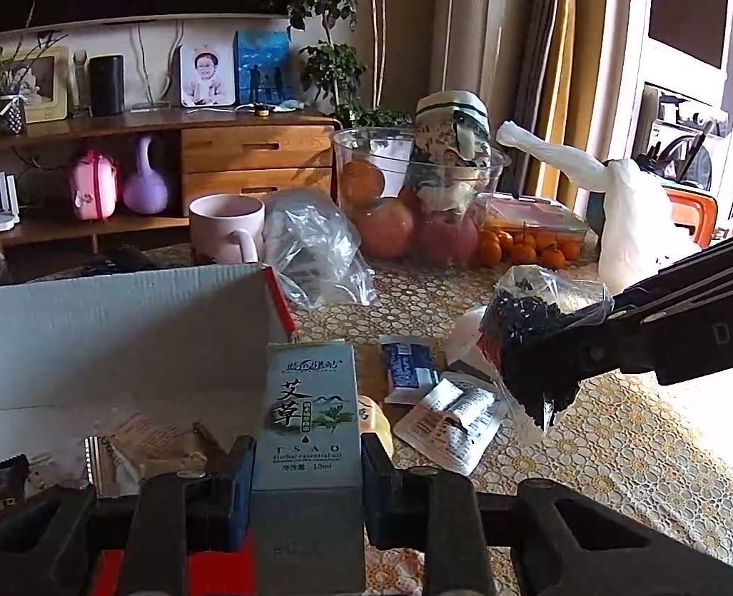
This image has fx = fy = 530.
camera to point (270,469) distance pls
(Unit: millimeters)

I'd estimate 129mm.

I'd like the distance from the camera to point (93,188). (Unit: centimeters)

Estimated at 150.8cm.

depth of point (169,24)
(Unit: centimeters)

About 165.8cm.

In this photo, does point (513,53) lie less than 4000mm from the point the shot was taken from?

yes

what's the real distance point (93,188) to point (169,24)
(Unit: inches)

Just about 26.8in.

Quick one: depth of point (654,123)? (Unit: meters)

It's roughly 1.790m from the lens.

